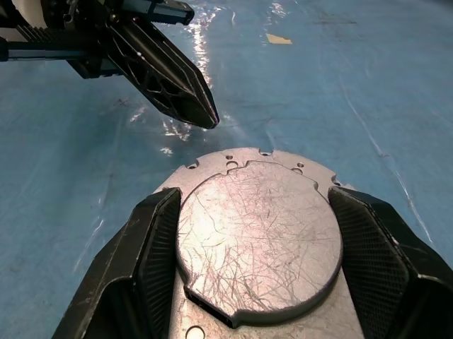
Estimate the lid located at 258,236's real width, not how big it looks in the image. approx. 0.049 meters
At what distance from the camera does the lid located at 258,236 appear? approx. 0.083 meters
